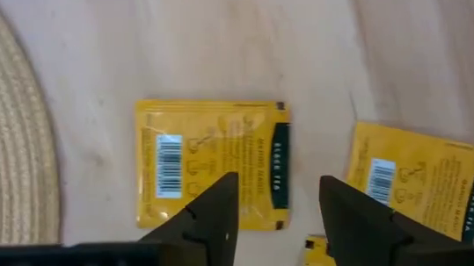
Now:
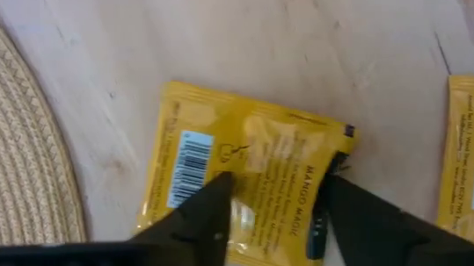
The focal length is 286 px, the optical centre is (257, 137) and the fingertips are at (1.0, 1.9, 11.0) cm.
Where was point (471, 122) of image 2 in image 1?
[366, 156]
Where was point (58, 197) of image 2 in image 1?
[40, 180]
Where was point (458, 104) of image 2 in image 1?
[359, 142]
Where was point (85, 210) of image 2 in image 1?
[62, 193]
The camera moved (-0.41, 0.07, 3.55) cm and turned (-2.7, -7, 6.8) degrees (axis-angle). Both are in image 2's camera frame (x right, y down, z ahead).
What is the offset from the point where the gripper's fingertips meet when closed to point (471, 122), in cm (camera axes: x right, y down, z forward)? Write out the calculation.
Same point in image 1: (366, 156)
Lens distortion: small
With the camera's turn undone = (366, 156) rotated by (2.7, 7, -6.8) degrees = (409, 127)
Shift in x = 409 − 471 = -62 px
Pixels from centre = 409 − 257 = 152 px
Depth = (focal length × move right − pixels from centre × move ahead) ÷ shift = (286 × (-0.41) − 152 × 3.55) ÷ (-62) = (-117.26 − 539.6) ÷ (-62) = -656.86 ÷ (-62) = 10.6 cm
Right of the camera ≈ 8.1 cm
Down from the camera ≈ -0.5 cm
Offset = (right, down, depth) − fingertips = (8.1, -0.5, 10.6) − (1.0, 1.9, 11.0) = (7.1, -2.4, -0.4) cm
If I closed now, would that point be between the fingertips? no
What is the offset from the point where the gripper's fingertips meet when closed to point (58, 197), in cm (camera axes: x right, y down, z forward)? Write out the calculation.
Same point in image 1: (40, 180)
Lens distortion: small
With the camera's turn undone = (40, 180) rotated by (2.7, 7, -6.8) degrees = (97, 185)
Shift in x = 97 − 58 = 39 px
Pixels from centre = 97 − 257 = -160 px
Depth = (focal length × move right − pixels from centre × move ahead) ÷ shift = (286 × (-0.41) − (-160) × 3.55) ÷ 39 = (-117.26 − (-568)) ÷ 39 = 450.74 ÷ 39 = 11.6 cm
Right of the camera = (x − centre x) × depth ÷ focal length = (58 − 257) × 11.6 ÷ 286 = -8.1 cm
Down from the camera = (y − centre y) × depth ÷ focal length = (197 − 137) × 11.6 ÷ 286 = 2.4 cm
Offset = (right, down, depth) − fingertips = (-8.1, 2.4, 11.6) − (1.0, 1.9, 11.0) = (-9.1, 0.5, 0.6) cm
If I closed now, would that point be between the fingertips? no
